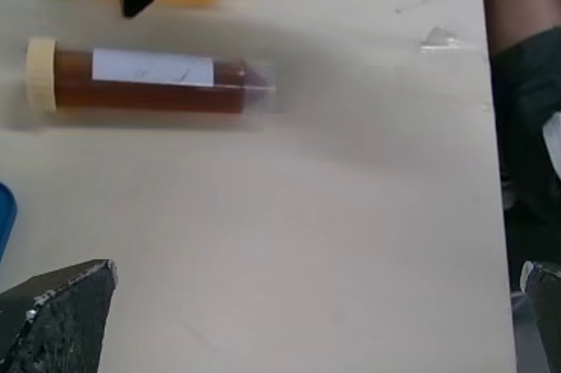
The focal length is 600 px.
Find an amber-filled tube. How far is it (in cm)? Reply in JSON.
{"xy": [73, 82], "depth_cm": 27.5}
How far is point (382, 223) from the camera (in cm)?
29.2
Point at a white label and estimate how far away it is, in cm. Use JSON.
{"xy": [134, 67], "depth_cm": 28.1}
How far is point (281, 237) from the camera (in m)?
0.278
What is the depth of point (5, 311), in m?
0.073
